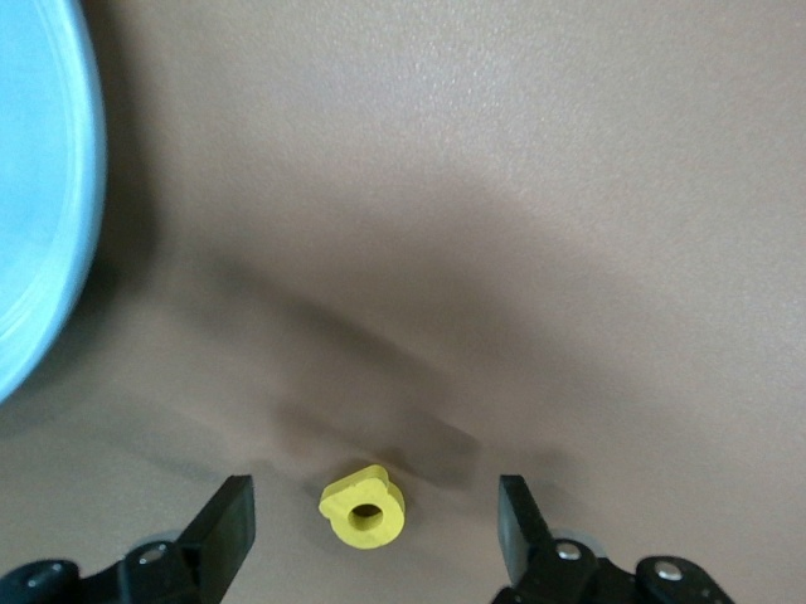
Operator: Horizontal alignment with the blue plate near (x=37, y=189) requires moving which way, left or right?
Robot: Left.
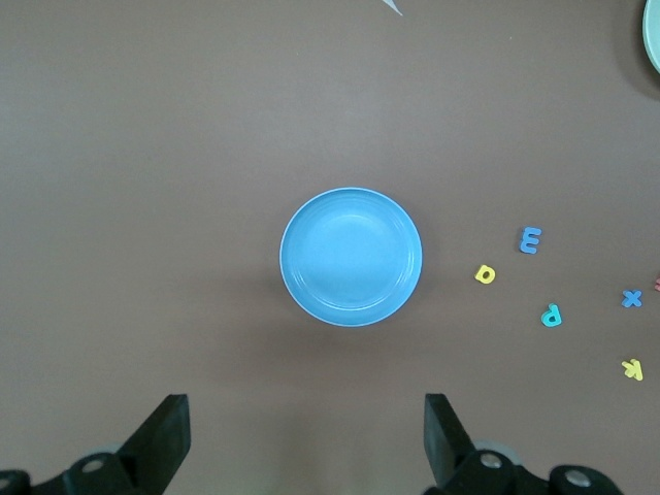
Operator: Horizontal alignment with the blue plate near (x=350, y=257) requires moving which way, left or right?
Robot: Right.
